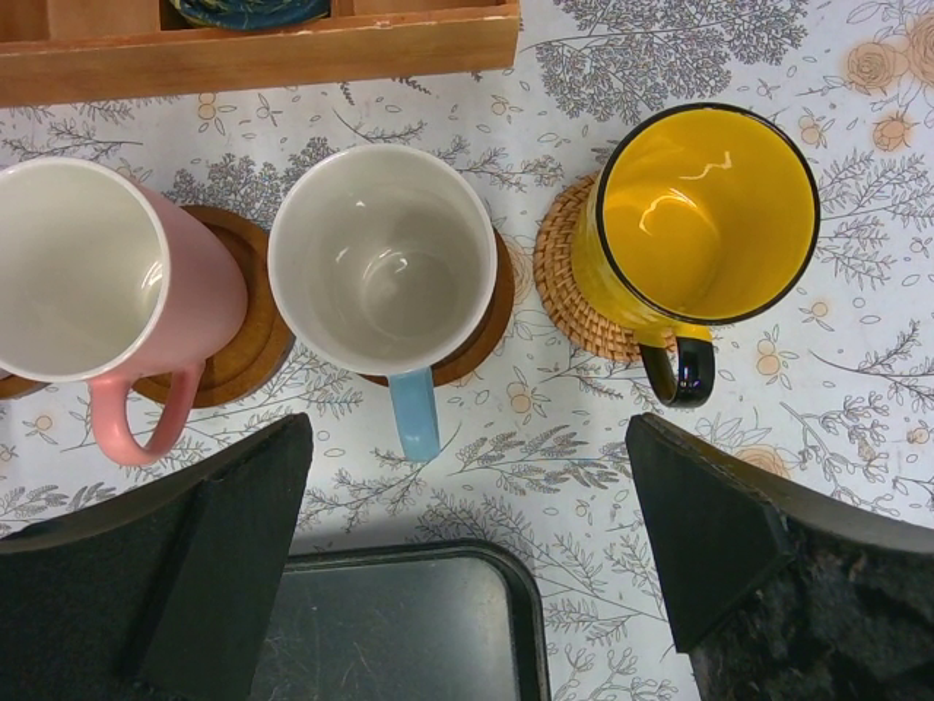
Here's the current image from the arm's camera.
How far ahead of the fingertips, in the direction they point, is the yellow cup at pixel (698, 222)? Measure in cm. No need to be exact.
Around 16 cm forward.
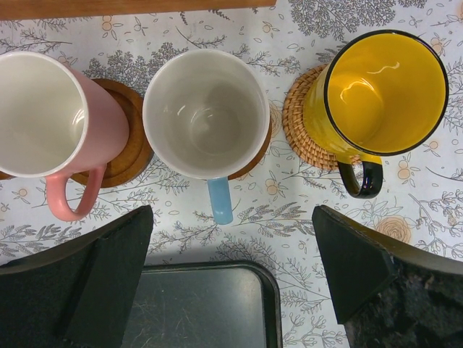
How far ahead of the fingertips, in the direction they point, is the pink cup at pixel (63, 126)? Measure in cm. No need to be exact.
Around 12 cm forward.
